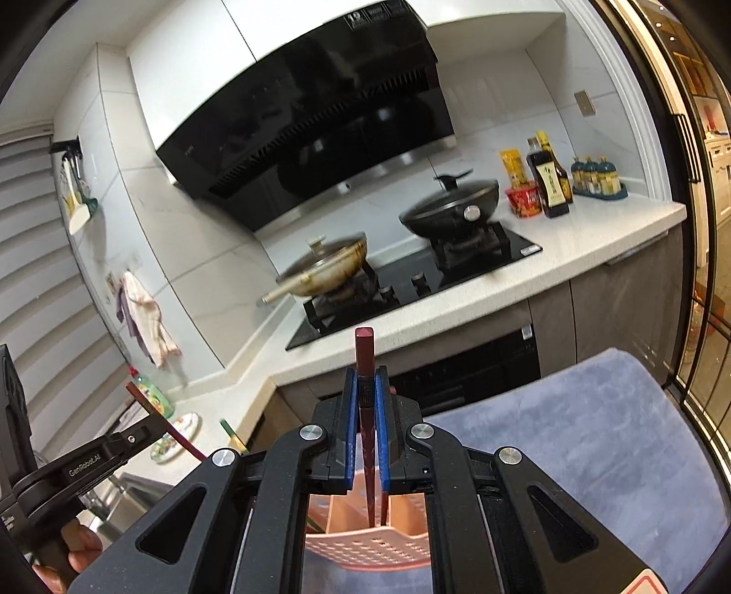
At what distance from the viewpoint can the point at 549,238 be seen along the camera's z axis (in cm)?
63.7

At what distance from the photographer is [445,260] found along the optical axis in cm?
80.4

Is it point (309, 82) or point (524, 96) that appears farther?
point (524, 96)

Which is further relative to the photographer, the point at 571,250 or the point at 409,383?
the point at 409,383

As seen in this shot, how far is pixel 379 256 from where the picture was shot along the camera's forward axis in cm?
112.5

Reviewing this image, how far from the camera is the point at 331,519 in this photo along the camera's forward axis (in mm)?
219

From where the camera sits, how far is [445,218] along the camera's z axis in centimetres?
68.3

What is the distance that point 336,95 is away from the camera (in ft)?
2.061

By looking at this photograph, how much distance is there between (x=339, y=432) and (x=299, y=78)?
33.20 inches

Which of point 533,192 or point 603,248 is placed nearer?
point 603,248

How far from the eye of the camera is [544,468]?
24.9cm

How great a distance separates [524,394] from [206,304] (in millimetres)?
839

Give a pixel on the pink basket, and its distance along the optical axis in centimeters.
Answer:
(366, 548), 18.8 centimeters

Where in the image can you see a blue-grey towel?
[571,434]

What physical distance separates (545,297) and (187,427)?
96.1 cm

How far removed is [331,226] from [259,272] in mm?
349

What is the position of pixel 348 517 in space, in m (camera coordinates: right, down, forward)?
(-0.020, 0.219, 0.237)

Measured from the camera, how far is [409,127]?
81.9 cm

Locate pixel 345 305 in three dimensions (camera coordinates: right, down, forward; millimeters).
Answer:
(-66, -6, 868)
